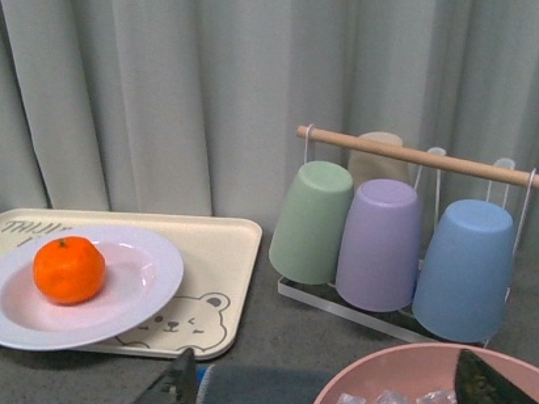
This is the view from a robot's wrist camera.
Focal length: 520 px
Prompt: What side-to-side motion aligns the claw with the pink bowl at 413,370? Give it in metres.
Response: right by 0.094m

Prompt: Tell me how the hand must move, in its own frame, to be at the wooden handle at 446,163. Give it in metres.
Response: right by 0.154m, then down by 0.110m, then forward by 0.391m

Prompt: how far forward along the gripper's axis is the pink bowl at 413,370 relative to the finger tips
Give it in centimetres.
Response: roughly 20.8cm

